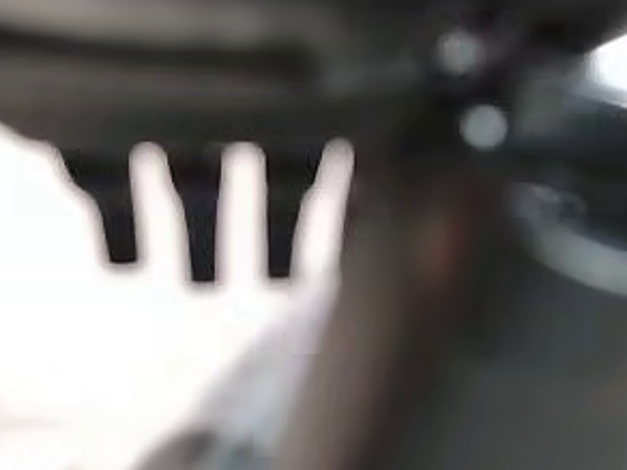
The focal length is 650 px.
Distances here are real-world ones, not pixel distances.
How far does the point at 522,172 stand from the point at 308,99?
1.9 centimetres

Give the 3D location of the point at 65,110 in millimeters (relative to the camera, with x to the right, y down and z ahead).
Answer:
(-25, -12, 66)

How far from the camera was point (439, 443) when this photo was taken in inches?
2.25

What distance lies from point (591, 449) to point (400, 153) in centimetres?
3.2

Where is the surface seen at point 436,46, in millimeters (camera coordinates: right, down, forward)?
(10, -15, 58)

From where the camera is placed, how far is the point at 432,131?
0.205ft

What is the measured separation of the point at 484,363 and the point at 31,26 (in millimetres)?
45

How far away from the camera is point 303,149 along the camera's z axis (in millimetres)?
74

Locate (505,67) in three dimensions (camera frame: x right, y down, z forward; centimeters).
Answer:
(1.6, -1.4, 6.1)

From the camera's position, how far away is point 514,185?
0.05 meters

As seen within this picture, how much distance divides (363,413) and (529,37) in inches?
1.38

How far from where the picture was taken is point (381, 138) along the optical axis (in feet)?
0.22

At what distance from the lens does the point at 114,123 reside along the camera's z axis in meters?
0.07

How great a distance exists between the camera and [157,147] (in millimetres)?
77

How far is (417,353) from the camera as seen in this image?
5.7 centimetres

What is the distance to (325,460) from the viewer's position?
64mm

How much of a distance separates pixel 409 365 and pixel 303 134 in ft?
0.09
